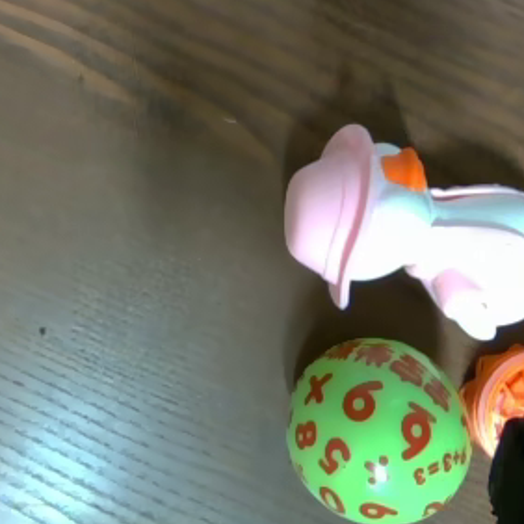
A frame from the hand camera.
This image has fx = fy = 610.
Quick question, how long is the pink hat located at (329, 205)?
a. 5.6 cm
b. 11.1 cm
a. 5.6 cm
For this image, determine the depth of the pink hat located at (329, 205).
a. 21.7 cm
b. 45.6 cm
a. 21.7 cm
